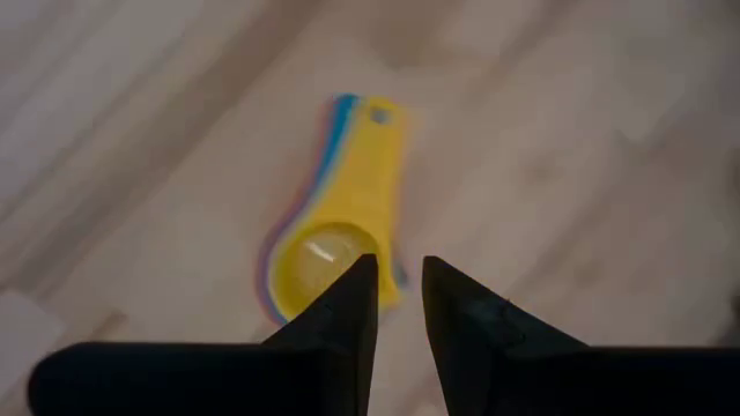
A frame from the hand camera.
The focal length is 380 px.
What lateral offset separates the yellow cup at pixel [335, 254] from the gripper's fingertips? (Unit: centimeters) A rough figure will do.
Maybe 3 cm to the left.

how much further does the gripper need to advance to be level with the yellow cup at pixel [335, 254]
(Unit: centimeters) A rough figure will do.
About 9 cm along the axis.

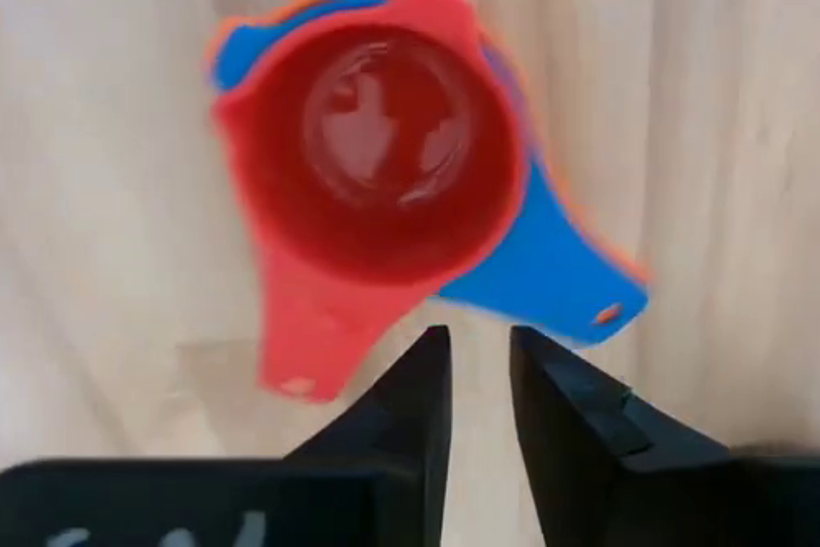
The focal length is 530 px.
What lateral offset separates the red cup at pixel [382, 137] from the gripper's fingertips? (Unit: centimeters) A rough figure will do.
Maybe 3 cm to the left.

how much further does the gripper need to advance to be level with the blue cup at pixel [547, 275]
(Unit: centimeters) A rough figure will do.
About 6 cm along the axis.

